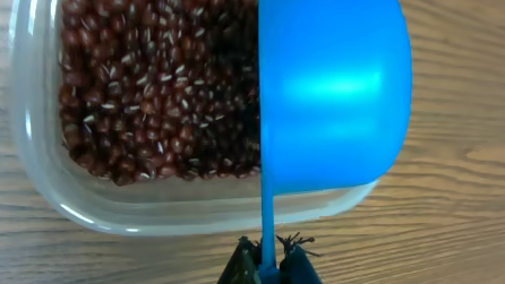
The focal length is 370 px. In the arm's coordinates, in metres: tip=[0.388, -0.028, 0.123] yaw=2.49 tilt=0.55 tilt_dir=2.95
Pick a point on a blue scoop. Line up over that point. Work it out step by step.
Blue scoop: pixel (334, 85)
Spot straight below the gripper: (168, 150)
Error right in the image ≈ 0.017 m
Error up in the image ≈ 0.045 m
Image right, in the arm's axes = (cos(yaw), sin(yaw)) = (cos(2.49), sin(2.49)) = (-0.795, 0.606)
Image up, in the arm's axes = (-sin(yaw), cos(yaw)) = (-0.606, -0.795)
Move = error right × image right + error up × image up = 0.017 × (-0.795, 0.606) + 0.045 × (-0.606, -0.795) = (-0.041, -0.025) m
Goal = tip + move = (0.388, -0.028) + (-0.041, -0.025) = (0.347, -0.053) m
Length of the move = √((-0.041)² + (-0.025)²) = 0.048 m
Lined up before moving (within 0.02 m)? 0.048 ≥ 0.02, so no
